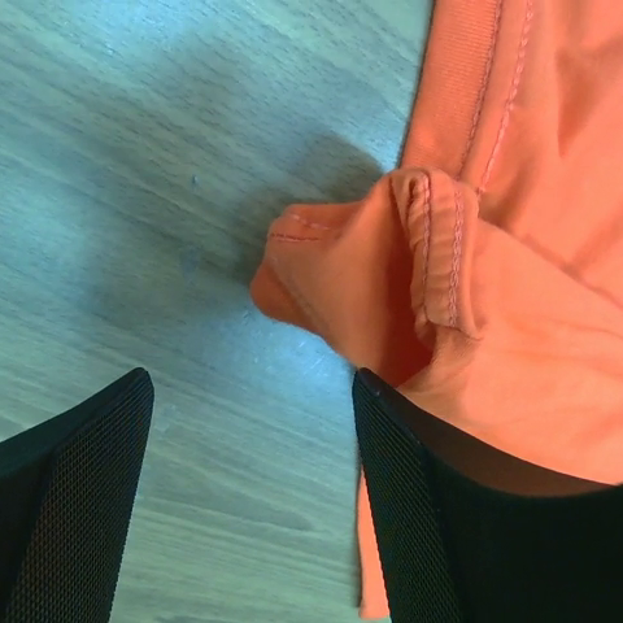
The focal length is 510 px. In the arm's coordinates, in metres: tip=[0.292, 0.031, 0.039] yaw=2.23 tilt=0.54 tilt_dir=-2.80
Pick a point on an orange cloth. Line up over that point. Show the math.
Orange cloth: at (548, 175)
Where the gripper would land: (238, 334)
Error right in the image ~ 0.104 m
Error up in the image ~ 0.052 m
Image right, in the arm's axes = (cos(yaw), sin(yaw)) = (cos(2.23), sin(2.23)) = (-0.612, 0.790)
Image up, in the arm's axes = (-sin(yaw), cos(yaw)) = (-0.790, -0.612)
Move = error right * image right + error up * image up = 0.104 * (-0.612, 0.790) + 0.052 * (-0.790, -0.612) = (-0.105, 0.050) m
Target = tip + move = (0.292, 0.031) + (-0.105, 0.050) = (0.187, 0.081) m
Distance to move = sqrt((-0.105)**2 + 0.050**2) = 0.116 m
Already lined up (within 0.02 m)? 0.116 >= 0.02, so no
